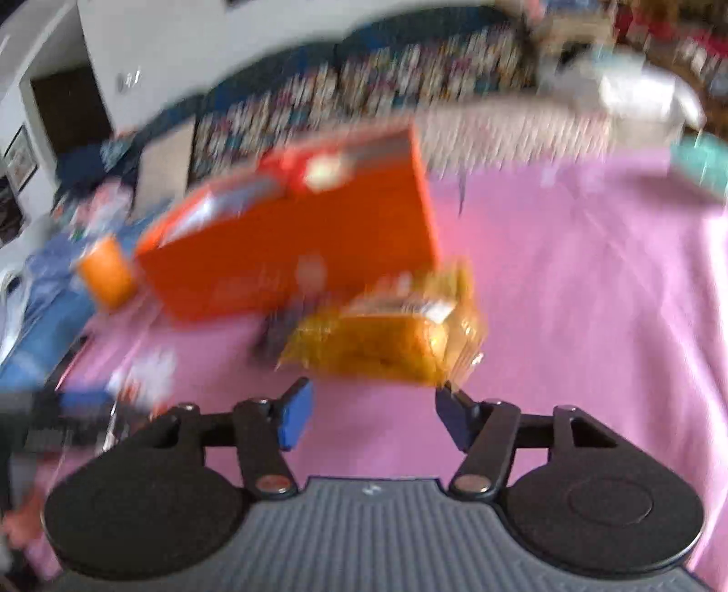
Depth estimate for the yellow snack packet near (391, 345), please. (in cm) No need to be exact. 13
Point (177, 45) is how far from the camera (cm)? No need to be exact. 129
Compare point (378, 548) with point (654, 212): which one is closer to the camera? point (378, 548)
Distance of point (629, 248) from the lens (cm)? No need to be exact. 23
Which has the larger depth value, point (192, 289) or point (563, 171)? point (563, 171)
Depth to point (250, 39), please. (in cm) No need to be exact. 129
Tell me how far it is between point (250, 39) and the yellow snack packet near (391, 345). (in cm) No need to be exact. 193
